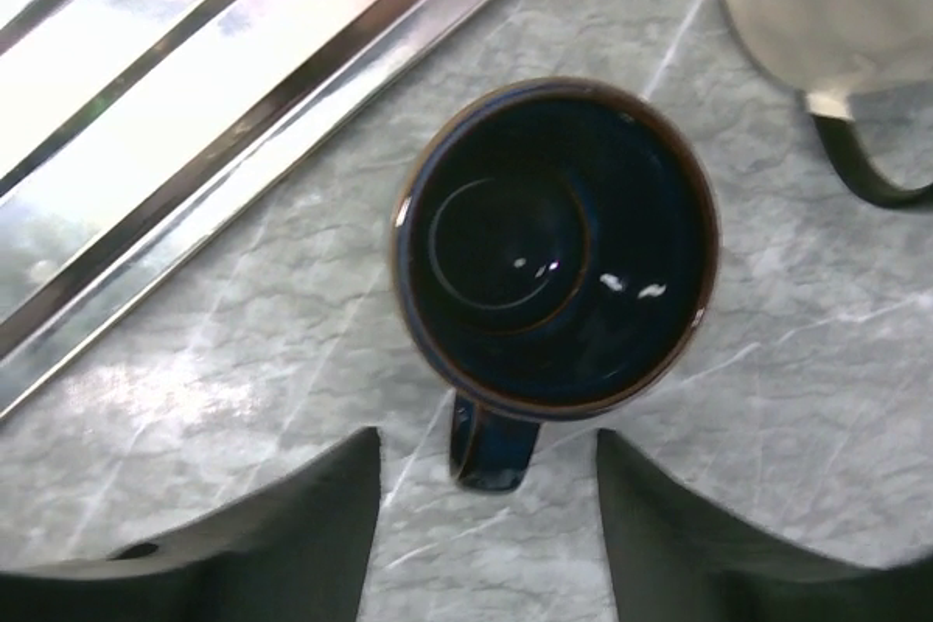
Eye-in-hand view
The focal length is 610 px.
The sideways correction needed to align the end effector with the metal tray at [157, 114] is eighty-nine millimetres left.
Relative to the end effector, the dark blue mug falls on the right.
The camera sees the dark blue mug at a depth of one hundred seventy-nine millimetres.
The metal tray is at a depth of one hundred sixty-one millimetres.
